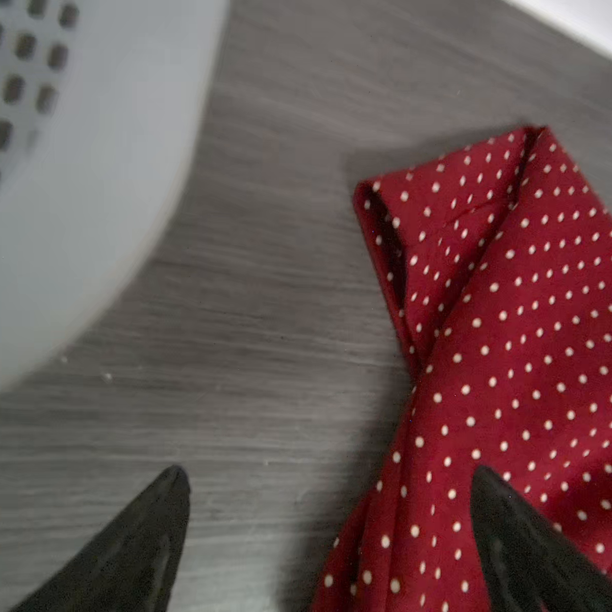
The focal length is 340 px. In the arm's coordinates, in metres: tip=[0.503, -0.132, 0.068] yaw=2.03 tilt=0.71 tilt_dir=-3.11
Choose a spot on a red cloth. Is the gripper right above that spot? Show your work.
Red cloth: at (571, 387)
Spot straight below the gripper: (279, 447)
Error right in the image ~ 0.150 m
Error up in the image ~ 0.019 m
Image right, in the arm's axes = (cos(yaw), sin(yaw)) = (cos(2.03), sin(2.03)) = (-0.443, 0.896)
Image up, in the arm's axes = (-sin(yaw), cos(yaw)) = (-0.896, -0.443)
Move = error right * image right + error up * image up = 0.150 * (-0.443, 0.896) + 0.019 * (-0.896, -0.443) = (-0.083, 0.126) m
Target = tip + move = (0.503, -0.132) + (-0.083, 0.126) = (0.420, -0.006) m
Distance to move = sqrt((-0.083)**2 + 0.126**2) = 0.151 m
Lined up (within 0.02 m)? 0.151 >= 0.02, so no
